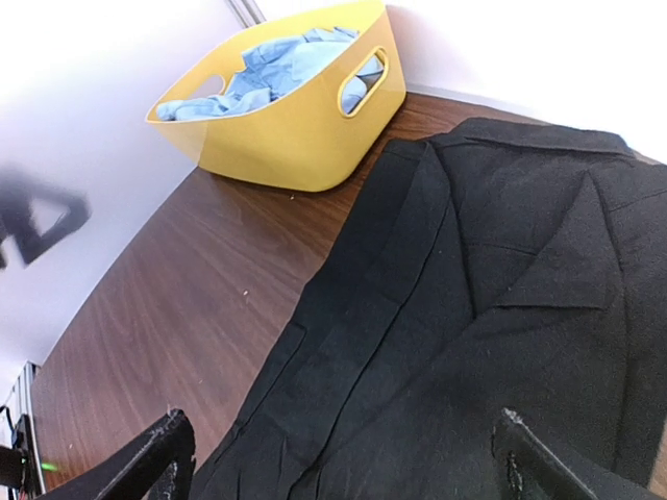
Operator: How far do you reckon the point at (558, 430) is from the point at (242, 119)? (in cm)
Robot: 29.9 centimetres or so.
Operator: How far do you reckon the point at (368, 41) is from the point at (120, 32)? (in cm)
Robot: 39.5 centimetres or so.
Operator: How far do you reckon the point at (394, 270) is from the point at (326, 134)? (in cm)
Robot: 12.4 centimetres or so.
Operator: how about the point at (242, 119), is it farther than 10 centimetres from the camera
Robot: Yes
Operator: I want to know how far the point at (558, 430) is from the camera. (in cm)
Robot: Roughly 14.8 centimetres.
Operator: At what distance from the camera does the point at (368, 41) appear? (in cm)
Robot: Roughly 27.2 centimetres from the viewpoint.
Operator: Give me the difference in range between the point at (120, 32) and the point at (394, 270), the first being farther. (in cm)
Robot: Estimated 13.1 centimetres.
